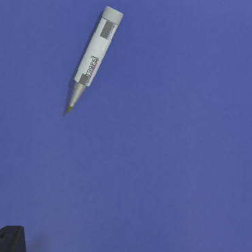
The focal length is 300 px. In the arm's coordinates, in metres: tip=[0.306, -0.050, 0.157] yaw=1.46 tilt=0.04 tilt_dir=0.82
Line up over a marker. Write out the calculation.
Marker: pixel (95, 53)
Going straight down, the gripper lands at: (124, 85)
Offset right in the picture ≈ -0.027 m
Offset up in the picture ≈ 0.035 m
Picture right, in the arm's axes = (cos(yaw), sin(yaw)) = (cos(1.46), sin(1.46)) = (0.111, 0.994)
Picture up, in the arm's axes = (-sin(yaw), cos(yaw)) = (-0.994, 0.111)
Move = offset right × picture right + offset up × picture up = -0.027 × (0.111, 0.994) + 0.035 × (-0.994, 0.111) = (-0.038, -0.023) m
New position = tip + move = (0.306, -0.050) + (-0.038, -0.023) = (0.268, -0.073) m
Distance to move = √((-0.038)² + (-0.023)²) = 0.044 m
Lined up already (within 0.02 m)? 0.044 ≥ 0.02, so no
